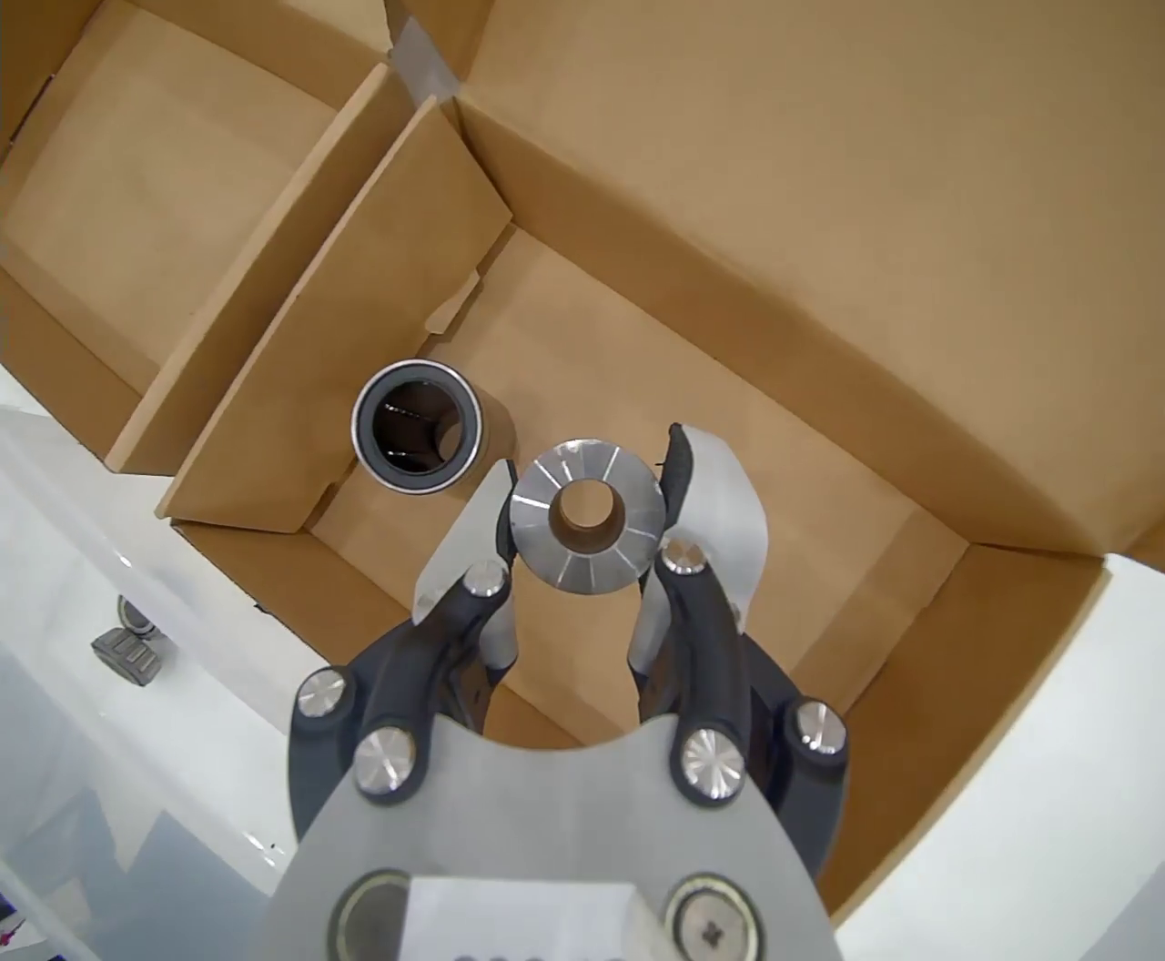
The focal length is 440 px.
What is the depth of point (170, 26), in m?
0.242
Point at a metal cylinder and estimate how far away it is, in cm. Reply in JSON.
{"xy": [426, 431], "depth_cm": 20.2}
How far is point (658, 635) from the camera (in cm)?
8.6
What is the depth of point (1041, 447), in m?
0.136
